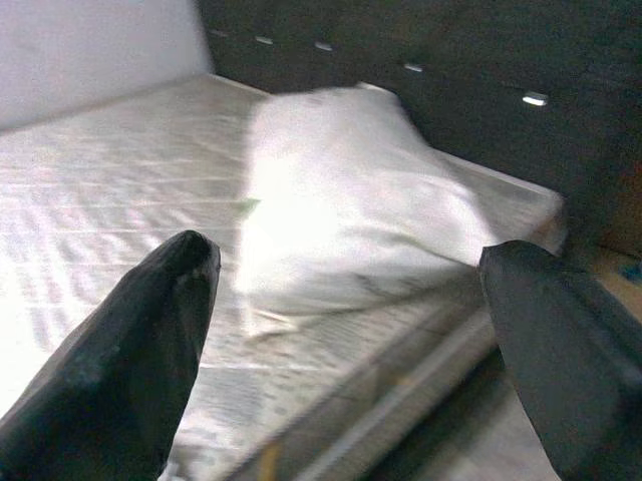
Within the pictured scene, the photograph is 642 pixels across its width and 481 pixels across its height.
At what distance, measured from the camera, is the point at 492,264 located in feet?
0.33

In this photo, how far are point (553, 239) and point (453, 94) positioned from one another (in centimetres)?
33.5

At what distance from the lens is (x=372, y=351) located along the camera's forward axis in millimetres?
507

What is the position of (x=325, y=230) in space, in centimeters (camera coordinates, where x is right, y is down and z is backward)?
(0.6, -0.8, -50.7)

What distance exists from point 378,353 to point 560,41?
55.0 centimetres

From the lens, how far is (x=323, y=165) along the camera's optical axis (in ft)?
1.90

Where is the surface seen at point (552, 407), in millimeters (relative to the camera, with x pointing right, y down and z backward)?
(43, 31, -75)

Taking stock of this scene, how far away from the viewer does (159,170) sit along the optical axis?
36.64 inches

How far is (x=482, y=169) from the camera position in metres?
0.83

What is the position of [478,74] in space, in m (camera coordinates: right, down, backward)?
(0.292, -0.301, -0.751)

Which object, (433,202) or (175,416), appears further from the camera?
(433,202)

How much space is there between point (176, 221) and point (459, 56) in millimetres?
617

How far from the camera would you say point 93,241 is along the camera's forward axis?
2.406 feet

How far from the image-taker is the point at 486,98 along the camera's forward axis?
2.497ft

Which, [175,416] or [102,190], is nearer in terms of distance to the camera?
[175,416]

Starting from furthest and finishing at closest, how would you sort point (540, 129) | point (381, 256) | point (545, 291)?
point (540, 129), point (381, 256), point (545, 291)

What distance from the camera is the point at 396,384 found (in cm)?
52.2

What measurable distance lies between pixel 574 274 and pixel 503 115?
76.9cm

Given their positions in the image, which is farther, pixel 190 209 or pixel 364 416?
pixel 190 209

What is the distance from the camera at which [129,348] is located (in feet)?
0.20

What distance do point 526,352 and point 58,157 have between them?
1211mm

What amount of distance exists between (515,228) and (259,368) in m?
0.47

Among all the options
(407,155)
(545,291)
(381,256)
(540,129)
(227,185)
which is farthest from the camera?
(227,185)
